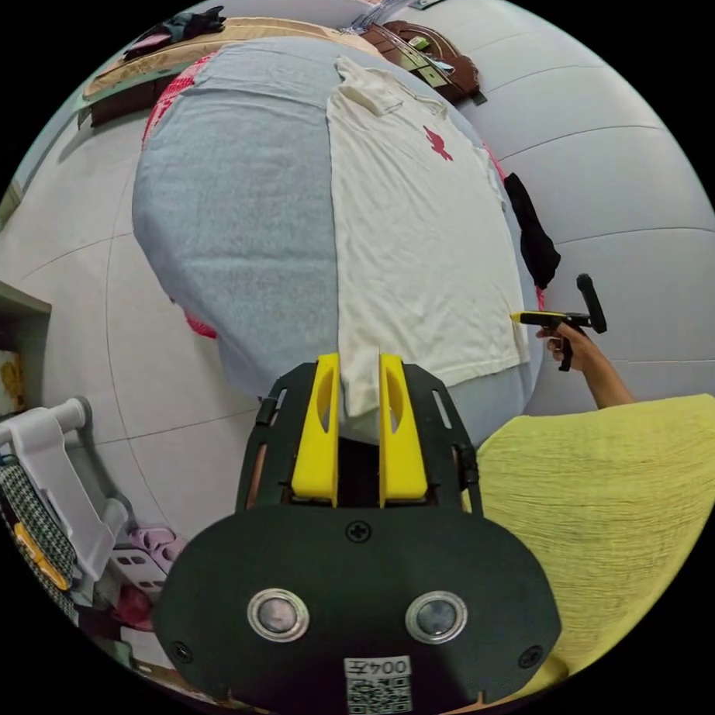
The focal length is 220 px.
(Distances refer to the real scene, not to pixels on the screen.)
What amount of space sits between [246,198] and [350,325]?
0.550ft

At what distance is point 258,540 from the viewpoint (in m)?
0.040

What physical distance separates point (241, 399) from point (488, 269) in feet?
3.521

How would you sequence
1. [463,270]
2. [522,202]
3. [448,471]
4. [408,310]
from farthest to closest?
[522,202] > [463,270] > [408,310] > [448,471]

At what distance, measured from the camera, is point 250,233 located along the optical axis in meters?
0.166

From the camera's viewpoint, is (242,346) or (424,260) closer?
(242,346)

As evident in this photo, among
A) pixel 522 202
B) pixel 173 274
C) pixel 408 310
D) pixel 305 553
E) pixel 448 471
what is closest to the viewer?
pixel 305 553

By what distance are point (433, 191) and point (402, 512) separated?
45.3cm

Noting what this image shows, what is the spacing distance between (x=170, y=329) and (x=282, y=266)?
0.994 meters

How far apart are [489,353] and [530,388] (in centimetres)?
36.6

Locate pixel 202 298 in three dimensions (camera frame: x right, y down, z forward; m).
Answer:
(-0.127, -0.049, 0.148)

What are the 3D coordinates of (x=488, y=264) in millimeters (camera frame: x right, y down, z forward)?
(296, -212, 416)

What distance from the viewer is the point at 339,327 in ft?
0.689

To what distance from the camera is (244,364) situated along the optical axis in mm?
195

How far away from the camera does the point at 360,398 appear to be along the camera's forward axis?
217 millimetres

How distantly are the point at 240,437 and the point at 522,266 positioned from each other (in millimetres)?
1416

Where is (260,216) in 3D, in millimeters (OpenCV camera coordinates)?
(-92, -134, 171)

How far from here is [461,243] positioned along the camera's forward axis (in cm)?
35.5

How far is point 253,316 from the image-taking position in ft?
0.561

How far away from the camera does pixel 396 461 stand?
68mm

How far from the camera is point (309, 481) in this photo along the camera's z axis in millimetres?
62

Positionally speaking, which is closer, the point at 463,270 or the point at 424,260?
the point at 424,260

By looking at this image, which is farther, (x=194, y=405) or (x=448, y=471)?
(x=194, y=405)
